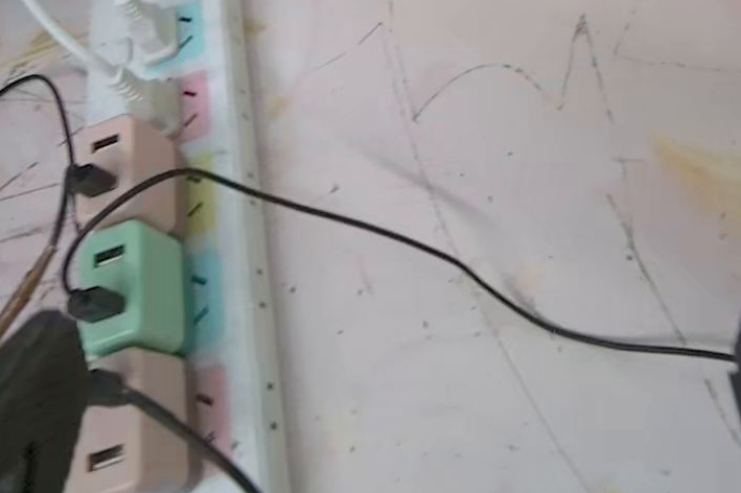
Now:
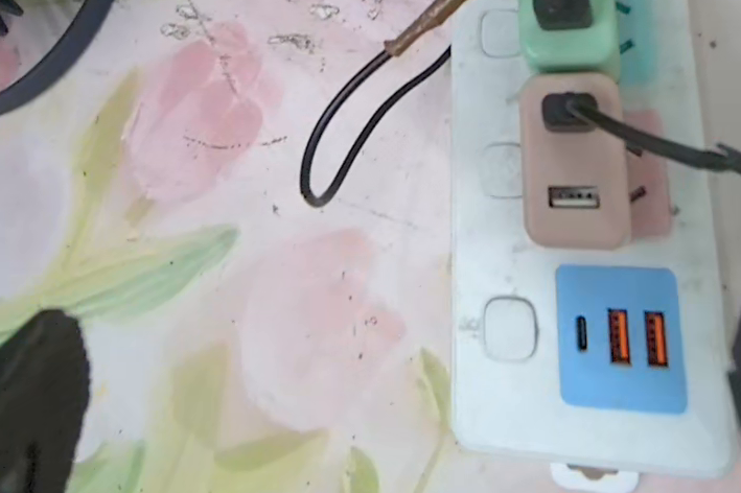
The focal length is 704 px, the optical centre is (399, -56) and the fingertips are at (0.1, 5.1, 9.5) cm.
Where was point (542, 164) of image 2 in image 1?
[87, 436]
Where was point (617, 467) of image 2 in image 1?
out of view
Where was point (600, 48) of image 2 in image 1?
[130, 328]
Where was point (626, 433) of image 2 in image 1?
out of view
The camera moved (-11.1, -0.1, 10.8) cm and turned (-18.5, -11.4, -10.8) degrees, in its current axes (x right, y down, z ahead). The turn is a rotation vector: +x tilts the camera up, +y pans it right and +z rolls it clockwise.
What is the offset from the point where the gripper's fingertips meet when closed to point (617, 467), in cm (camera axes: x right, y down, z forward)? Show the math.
Same point in image 1: out of view, so can't triangulate
Depth ≈ 19.5 cm
Right of the camera ≈ 6.0 cm
Down from the camera ≈ 13.5 cm
From the fingertips = (right, down, depth) − fingertips = (6.0, 13.5, 19.5) − (0.1, 5.1, 9.5) = (5.9, 8.4, 10.0) cm
Between the fingers? no
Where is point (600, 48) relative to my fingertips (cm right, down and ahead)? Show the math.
Same point in image 1: (130, 328)
Lens distortion: small
With the camera's turn undone = (130, 328) rotated by (18.5, 11.4, 10.8) degrees = (262, 23)
Disparity in x = 262 − 600 = -338 px
Pixels from centre = 262 − 399 = -137 px
Depth = (focal length × move right − pixels from centre × move ahead) / disparity = (704 × (-11.1) − (-137) × 10.8) / (-338) = (-7814.4 − (-1479.6)) / (-338) = -6334.8 / (-338) = 18.7 cm
Right of the camera ≈ 5.3 cm
Down from the camera ≈ 2.6 cm
From the fingertips = (right, down, depth) − fingertips = (5.3, 2.6, 18.7) − (0.1, 5.1, 9.5) = (5.2, -2.5, 9.2) cm
Between the fingers? no
